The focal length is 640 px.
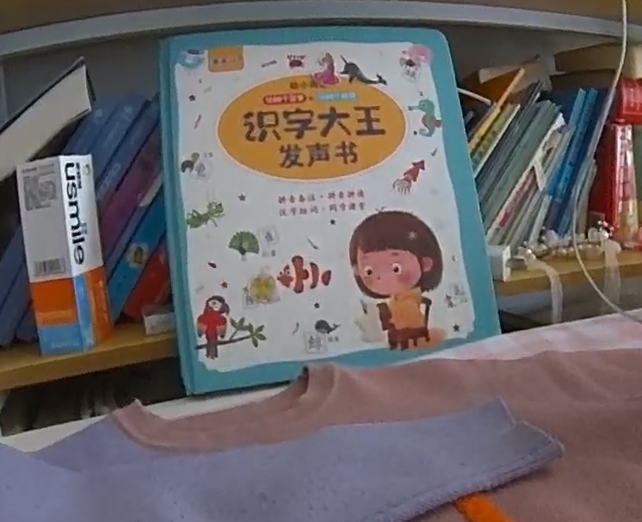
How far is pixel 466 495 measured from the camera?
0.854 ft

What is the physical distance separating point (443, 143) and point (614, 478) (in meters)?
0.325

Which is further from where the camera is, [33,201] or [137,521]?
[33,201]

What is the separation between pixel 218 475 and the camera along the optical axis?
292mm

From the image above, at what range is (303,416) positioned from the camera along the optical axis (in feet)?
1.191

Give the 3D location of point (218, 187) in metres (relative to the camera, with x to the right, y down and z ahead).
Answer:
(-0.077, -0.056, 0.475)

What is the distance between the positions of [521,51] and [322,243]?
1.427 ft

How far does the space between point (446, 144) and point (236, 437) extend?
295 millimetres

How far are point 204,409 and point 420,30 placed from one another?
361 mm

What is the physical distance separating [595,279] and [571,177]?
12.9 centimetres

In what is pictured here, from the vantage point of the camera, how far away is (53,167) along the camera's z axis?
0.434 metres

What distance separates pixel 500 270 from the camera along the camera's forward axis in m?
0.537

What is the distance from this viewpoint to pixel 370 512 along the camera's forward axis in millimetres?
255

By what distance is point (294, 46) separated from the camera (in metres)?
0.512

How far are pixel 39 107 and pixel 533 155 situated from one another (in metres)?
0.458

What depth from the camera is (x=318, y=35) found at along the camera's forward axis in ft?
1.698

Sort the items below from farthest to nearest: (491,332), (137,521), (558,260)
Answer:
(558,260)
(491,332)
(137,521)

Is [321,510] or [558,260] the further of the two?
[558,260]

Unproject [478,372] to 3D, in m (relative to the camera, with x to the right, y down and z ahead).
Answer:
(0.101, 0.071, 0.400)

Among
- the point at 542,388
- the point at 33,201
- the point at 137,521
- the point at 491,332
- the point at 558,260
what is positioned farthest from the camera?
the point at 558,260

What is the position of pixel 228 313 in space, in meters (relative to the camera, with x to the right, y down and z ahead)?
(-0.066, 0.036, 0.454)

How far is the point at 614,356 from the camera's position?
403 mm

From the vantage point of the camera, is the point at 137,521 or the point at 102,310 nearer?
the point at 137,521
